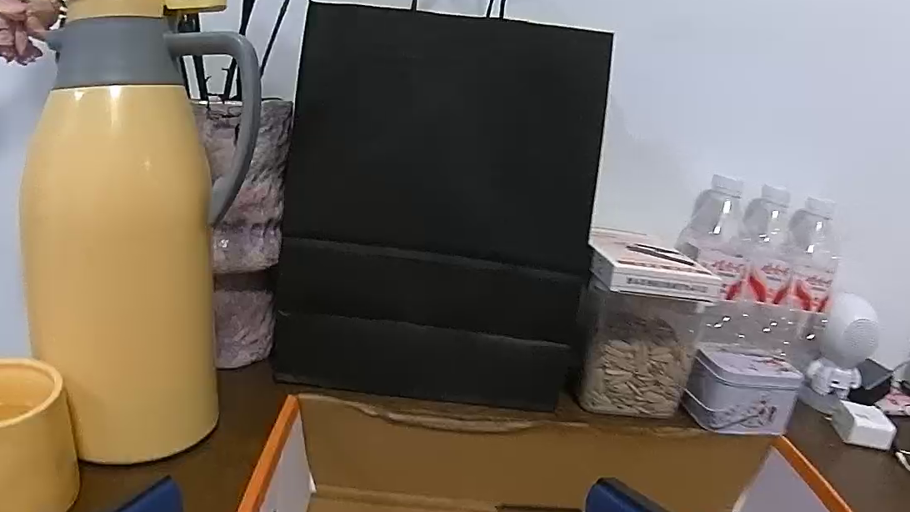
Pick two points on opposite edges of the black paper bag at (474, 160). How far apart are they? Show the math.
Real size: about 24.8 cm
Endpoints: (292, 140), (596, 174)
Apparent size = sqrt((596 - 292)^2 + (174 - 140)^2) = 306 px
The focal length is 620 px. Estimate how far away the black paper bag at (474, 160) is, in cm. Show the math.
Distance = focal length * real size / apparent size = 620 * 24.8 / 306 = 50.2 cm
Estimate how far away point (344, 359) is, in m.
0.537
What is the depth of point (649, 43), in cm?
52.6
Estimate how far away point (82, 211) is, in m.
0.337
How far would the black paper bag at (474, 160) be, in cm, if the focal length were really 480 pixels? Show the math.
Distance = focal length * real size / apparent size = 480 * 24.8 / 306 = 38.9 cm
